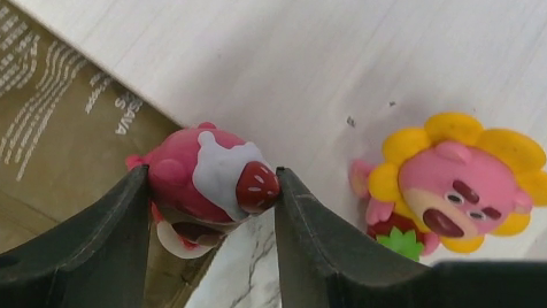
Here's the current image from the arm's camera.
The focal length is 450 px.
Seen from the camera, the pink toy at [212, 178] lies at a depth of 13.2 centimetres.
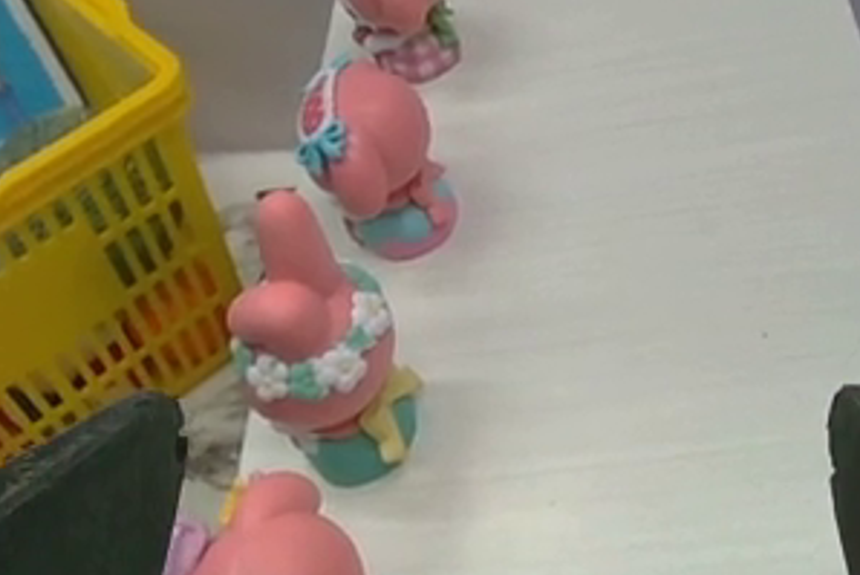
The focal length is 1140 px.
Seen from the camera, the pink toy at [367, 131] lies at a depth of 32.5 centimetres.
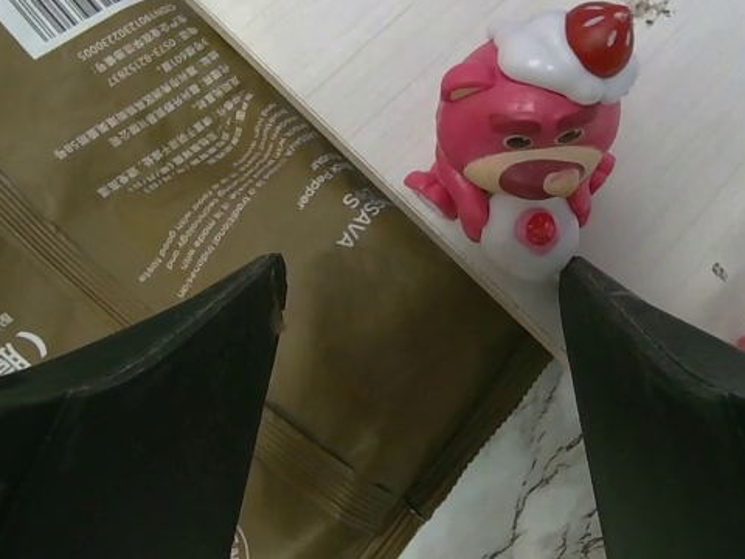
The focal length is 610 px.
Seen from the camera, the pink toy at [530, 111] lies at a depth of 10.5 centimetres.
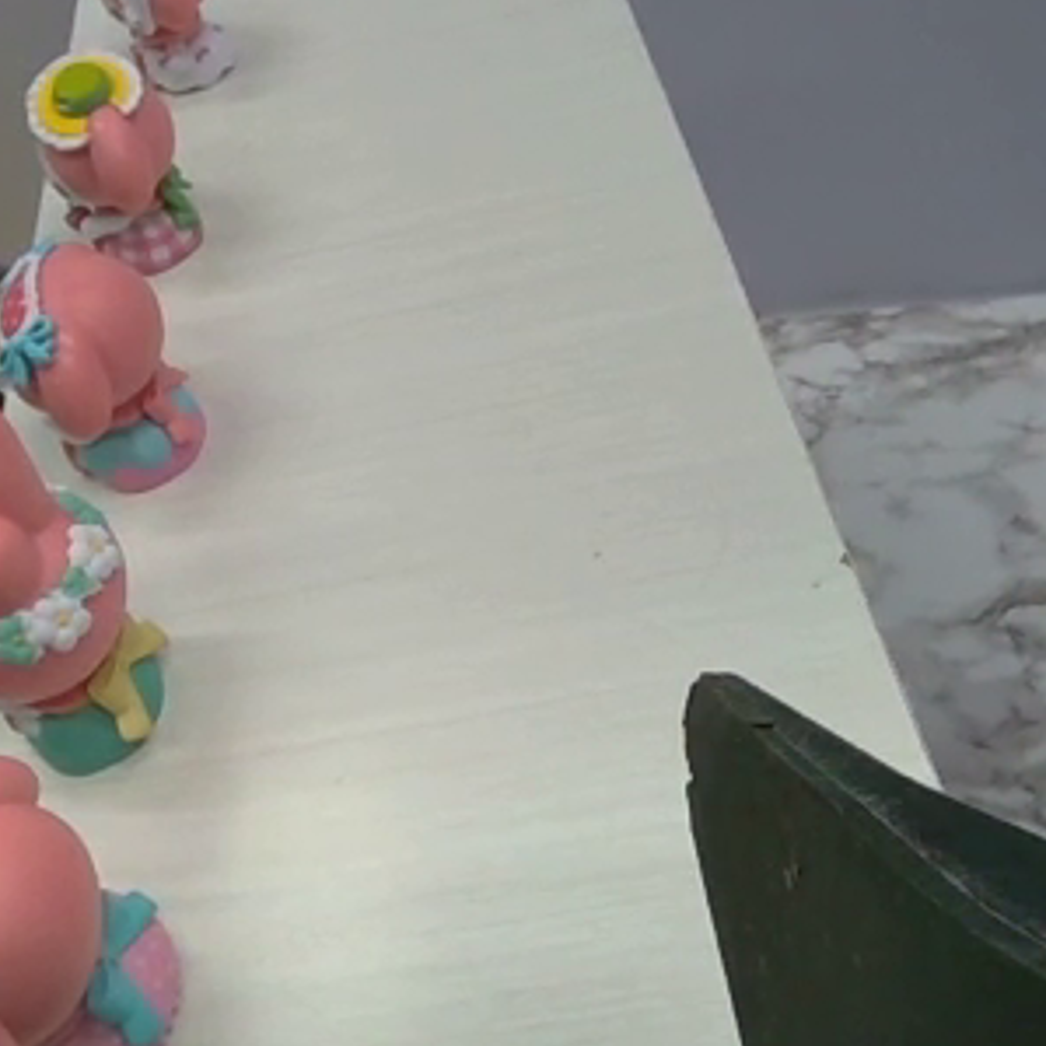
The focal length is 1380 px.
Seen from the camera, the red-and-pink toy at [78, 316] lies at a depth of 31.2 centimetres.
